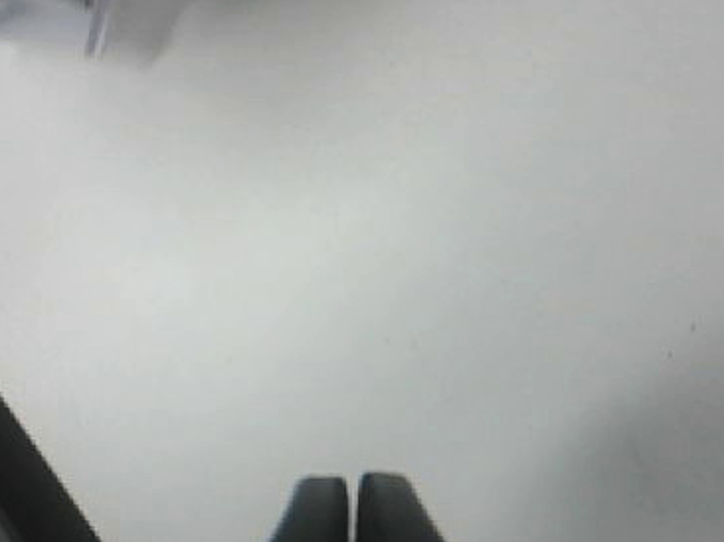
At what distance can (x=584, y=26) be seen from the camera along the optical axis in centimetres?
20.1

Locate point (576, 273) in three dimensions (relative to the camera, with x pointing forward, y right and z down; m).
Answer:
(0.202, 0.044, 0.001)

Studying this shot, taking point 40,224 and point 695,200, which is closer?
point 695,200

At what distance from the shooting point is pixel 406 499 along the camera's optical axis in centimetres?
10.8

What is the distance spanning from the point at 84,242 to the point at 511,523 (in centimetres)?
11.2

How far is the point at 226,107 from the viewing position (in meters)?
0.21

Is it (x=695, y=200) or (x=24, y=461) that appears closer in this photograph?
(x=695, y=200)

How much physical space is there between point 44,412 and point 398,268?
90 millimetres

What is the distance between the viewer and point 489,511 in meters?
0.21

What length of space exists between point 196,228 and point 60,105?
43mm

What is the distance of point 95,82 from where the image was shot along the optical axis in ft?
0.73

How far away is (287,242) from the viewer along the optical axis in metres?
0.21

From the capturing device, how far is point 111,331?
222 mm

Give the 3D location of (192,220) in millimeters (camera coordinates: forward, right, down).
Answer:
(217, -37, -11)

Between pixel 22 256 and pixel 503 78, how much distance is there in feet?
0.38

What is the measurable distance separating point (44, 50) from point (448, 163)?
0.314 ft

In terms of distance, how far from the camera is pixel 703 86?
0.646 feet

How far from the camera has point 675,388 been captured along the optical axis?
199 mm

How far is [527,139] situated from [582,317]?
0.125ft

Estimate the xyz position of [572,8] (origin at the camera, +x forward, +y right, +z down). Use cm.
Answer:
(20.1, 4.2, -5.3)
